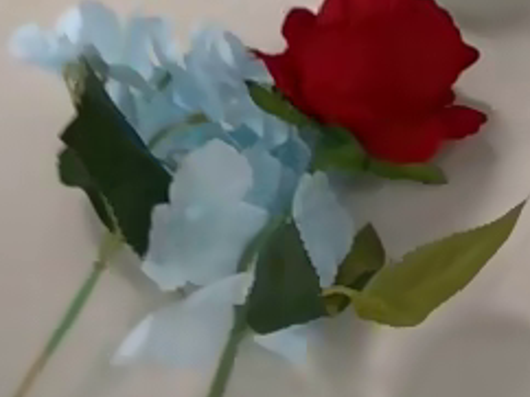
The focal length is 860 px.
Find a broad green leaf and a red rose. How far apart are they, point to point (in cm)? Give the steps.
Broad green leaf: pixel (415, 286), depth ~ 28.7 cm
Red rose: pixel (375, 58), depth ~ 31.4 cm
Difference in the image plane ~ 7.9 cm
Depth difference = 31.4 - 28.7 = 2.7 cm
Total distance = sqrt(difference in the image plane**2 + depth difference**2) = sqrt(7.9**2 + 2.7**2) = 8.3 cm
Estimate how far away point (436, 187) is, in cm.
35.7
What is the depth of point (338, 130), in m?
0.324
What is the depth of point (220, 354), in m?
0.349
